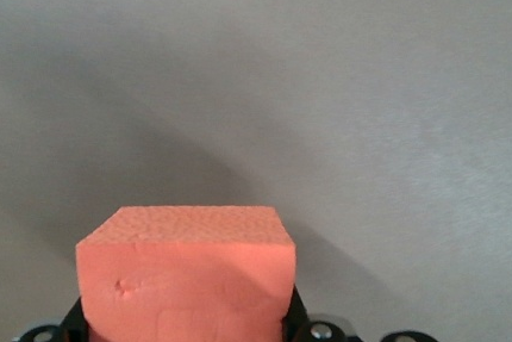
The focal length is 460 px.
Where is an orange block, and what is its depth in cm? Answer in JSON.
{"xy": [186, 287], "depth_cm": 11.9}
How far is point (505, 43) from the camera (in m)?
0.198
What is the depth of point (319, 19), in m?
0.209
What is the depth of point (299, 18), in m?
0.211
